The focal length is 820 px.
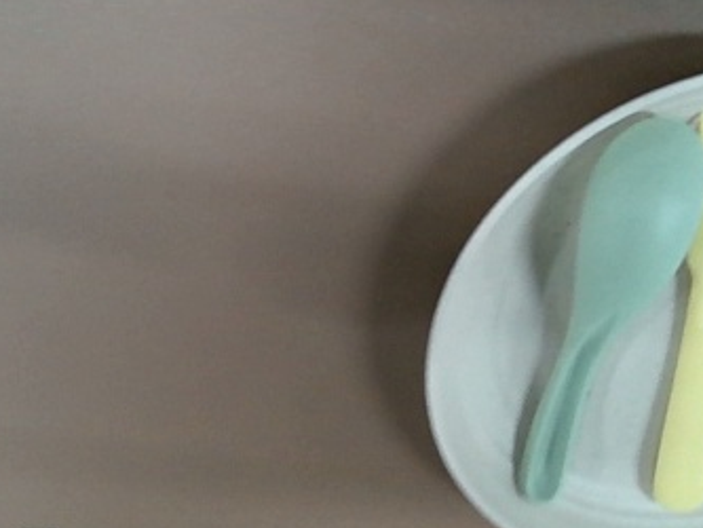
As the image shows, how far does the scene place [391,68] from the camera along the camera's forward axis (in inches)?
9.68

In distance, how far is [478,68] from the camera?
24.6cm

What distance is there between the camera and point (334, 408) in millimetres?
302

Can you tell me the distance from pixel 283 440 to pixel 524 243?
0.381 feet

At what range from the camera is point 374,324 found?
286 mm

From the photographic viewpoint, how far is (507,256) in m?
0.272

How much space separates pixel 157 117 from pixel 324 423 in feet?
0.417

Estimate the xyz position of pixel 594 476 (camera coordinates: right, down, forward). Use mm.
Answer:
(94, 83, 316)

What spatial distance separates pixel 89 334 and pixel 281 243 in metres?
0.077

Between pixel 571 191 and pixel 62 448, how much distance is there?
0.208m

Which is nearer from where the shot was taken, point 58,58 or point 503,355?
point 58,58

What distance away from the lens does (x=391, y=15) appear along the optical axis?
23.9 cm

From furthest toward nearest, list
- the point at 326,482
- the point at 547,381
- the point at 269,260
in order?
the point at 326,482, the point at 547,381, the point at 269,260

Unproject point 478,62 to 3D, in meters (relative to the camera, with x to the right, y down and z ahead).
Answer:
(0.038, -0.060, 0.246)

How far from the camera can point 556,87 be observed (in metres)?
0.250

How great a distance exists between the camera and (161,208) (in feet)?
0.870

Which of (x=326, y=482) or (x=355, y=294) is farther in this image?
(x=326, y=482)

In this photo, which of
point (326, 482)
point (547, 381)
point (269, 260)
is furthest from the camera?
point (326, 482)

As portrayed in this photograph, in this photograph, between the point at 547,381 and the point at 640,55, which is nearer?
the point at 640,55

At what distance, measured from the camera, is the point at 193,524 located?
0.326 m

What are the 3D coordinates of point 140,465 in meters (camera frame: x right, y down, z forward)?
(-0.081, 0.077, 0.312)

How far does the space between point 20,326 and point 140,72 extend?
10.2cm

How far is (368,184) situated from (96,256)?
0.308 ft
